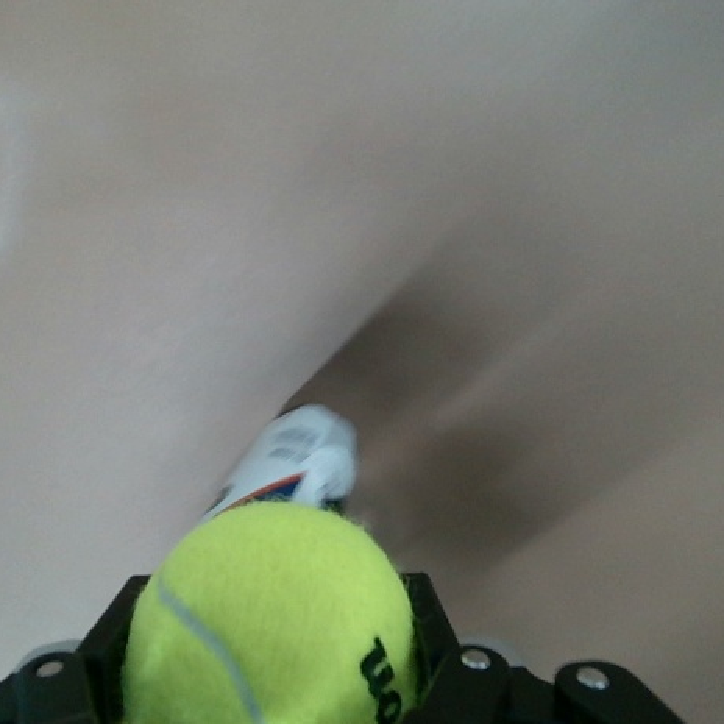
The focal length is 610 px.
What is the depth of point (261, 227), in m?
0.396
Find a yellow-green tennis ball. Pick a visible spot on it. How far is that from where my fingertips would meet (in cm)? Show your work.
Where the fingertips would meet: at (278, 596), depth ≈ 16.4 cm
Yellow-green tennis ball: at (272, 635), depth ≈ 11.4 cm
Ahead = object depth − fingertip depth = 11.4 − 16.4 = -5.0 cm
Right of the fingertips ≈ 0.2 cm
Down from the fingertips ≈ -1.1 cm
Straight-line distance = √(ahead² + right² + down²) = √((-5.0)² + 0.2² + (-1.1)²) = 5.1 cm
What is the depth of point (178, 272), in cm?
42.3
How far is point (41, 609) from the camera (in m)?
0.641
